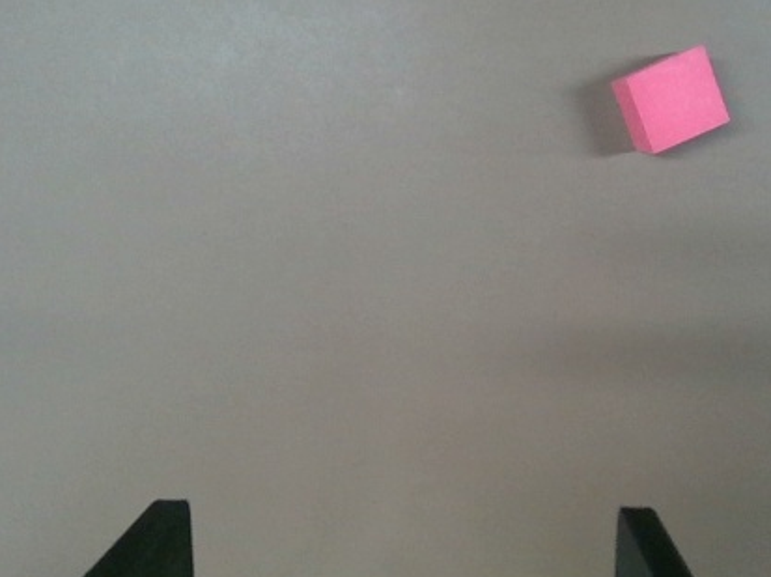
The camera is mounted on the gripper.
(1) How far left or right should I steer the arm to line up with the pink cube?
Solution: 16.9 centimetres right, approximately.
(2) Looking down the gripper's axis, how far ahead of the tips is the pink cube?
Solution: Around 37.2 centimetres forward.
